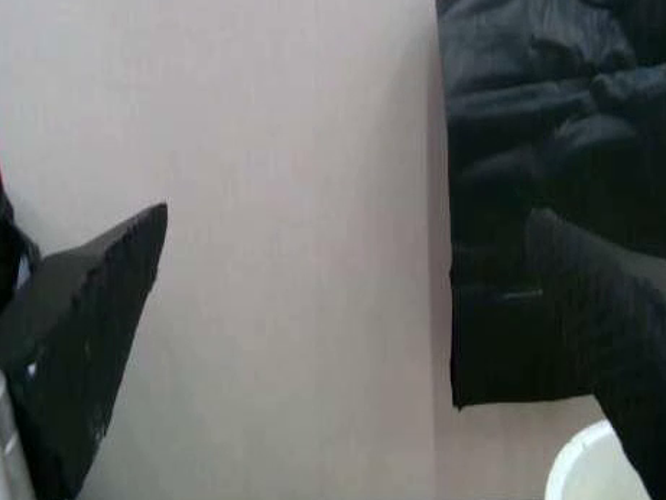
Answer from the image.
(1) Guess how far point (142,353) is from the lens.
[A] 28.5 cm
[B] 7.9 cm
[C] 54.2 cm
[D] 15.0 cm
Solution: C
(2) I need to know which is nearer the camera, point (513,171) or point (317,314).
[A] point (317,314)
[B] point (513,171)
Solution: B
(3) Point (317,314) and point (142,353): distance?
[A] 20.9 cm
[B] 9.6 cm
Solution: A
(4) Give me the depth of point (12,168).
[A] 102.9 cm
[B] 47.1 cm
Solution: B
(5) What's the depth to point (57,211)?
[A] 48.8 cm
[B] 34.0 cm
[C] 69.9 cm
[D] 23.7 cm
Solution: A
